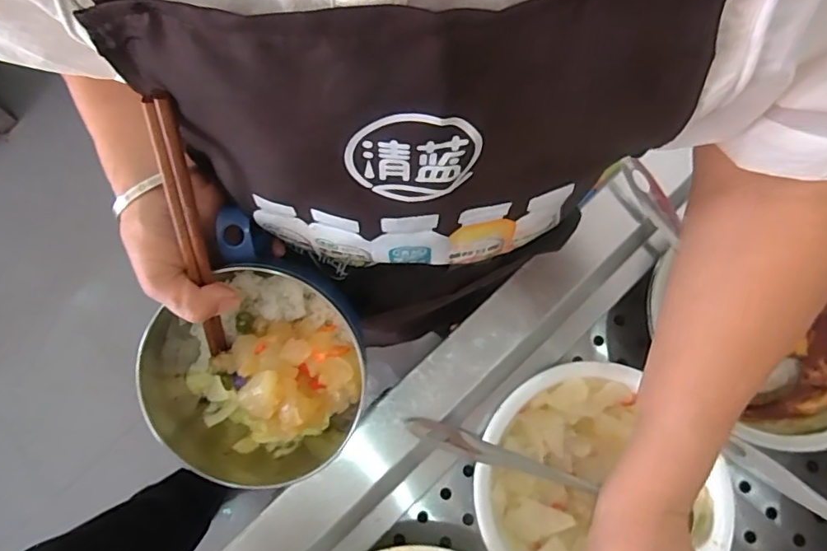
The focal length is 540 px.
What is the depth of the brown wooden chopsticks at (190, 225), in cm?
31.4
